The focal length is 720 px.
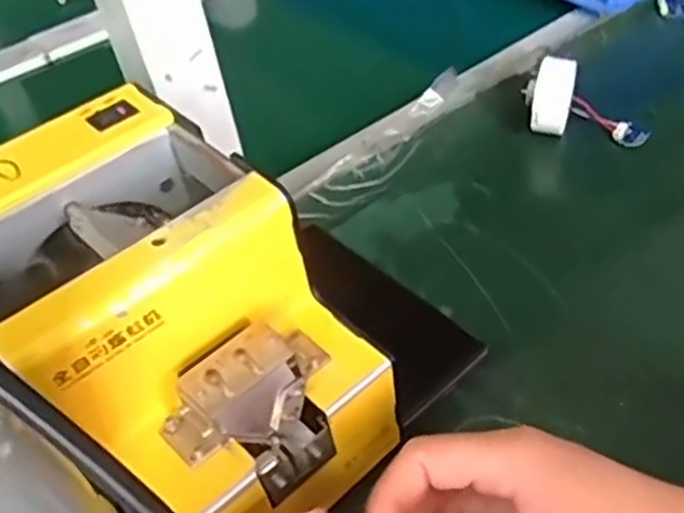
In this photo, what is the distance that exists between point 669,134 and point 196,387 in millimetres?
419

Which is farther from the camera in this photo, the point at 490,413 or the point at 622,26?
the point at 622,26

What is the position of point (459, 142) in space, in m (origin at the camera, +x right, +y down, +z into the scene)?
(0.090, -0.086, 0.549)

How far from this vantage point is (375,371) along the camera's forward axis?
325 mm

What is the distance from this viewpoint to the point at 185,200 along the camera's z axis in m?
0.39

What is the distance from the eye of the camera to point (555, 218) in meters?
0.50

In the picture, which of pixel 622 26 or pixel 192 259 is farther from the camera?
pixel 622 26

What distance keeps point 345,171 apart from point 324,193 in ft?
0.08

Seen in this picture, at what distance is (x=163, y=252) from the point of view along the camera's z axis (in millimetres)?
294

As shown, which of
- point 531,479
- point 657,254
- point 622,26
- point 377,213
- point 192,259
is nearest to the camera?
point 531,479

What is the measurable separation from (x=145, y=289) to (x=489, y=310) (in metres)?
0.23

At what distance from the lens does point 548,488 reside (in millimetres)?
253

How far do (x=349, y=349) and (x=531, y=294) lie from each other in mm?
164

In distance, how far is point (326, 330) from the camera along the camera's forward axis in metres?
0.34

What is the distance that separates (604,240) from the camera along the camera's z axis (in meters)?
0.47

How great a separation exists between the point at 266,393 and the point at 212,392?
2.4 cm

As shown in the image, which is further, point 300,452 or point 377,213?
point 377,213

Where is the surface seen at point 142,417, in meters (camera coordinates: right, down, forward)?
(-0.082, 0.068, 0.314)

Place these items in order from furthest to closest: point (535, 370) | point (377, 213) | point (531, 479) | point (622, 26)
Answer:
point (622, 26) → point (377, 213) → point (535, 370) → point (531, 479)

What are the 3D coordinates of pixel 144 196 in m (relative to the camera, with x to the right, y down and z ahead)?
(-0.094, -0.028, 0.370)

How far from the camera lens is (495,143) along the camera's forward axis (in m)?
0.55

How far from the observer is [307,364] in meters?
0.33

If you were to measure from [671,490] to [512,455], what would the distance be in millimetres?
69
